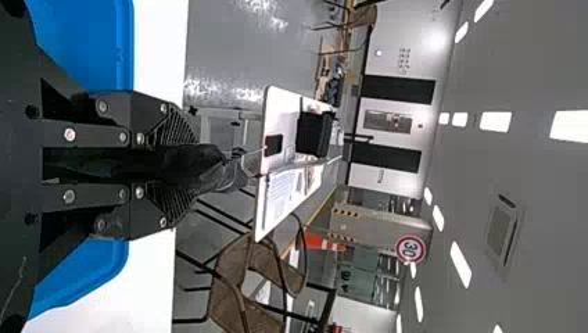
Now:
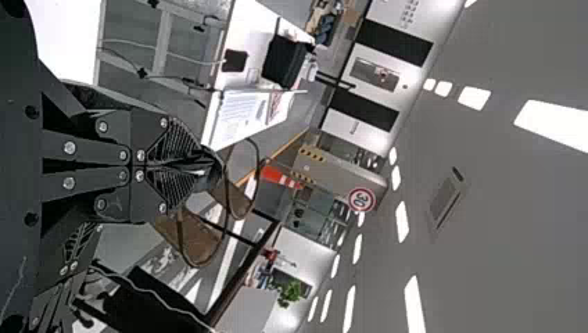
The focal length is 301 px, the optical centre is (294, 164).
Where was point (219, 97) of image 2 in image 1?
[266, 181]
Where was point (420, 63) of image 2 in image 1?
[428, 101]
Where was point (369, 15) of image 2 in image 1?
[368, 71]
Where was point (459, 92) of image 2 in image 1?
[478, 119]
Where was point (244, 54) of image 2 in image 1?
[280, 136]
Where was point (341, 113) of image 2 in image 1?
[364, 164]
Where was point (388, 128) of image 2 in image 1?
[415, 169]
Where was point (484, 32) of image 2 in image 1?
[483, 60]
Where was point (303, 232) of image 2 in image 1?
[354, 296]
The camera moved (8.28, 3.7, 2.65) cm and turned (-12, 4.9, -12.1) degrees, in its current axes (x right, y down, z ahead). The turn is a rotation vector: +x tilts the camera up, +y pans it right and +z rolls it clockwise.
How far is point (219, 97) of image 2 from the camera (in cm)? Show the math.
In image 1: (266, 181)
Lens distortion: small
Without the rotation = (266, 181) rotated by (12, -4.9, 12.1) degrees = (243, 109)
Parallax in x = 243 − 219 = 24 px
Pixels from centre = 243 − 294 = -51 px
Depth = (focal length × move right − pixels from centre × move ahead) ÷ parallax = (301 × 8.28 − (-51) × 2.65) ÷ 24 = (2492.28 − (-135.15)) ÷ 24 = 2627.43 ÷ 24 = 109.5 cm
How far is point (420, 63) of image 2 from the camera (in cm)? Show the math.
In image 1: (428, 101)
Lens distortion: small
Without the rotation = (428, 101) rotated by (12, -4.9, 12.1) degrees = (422, 64)
Parallax in x = 422 − 420 = 2 px, too small to triangulate
Depth ≈ 843.3 cm
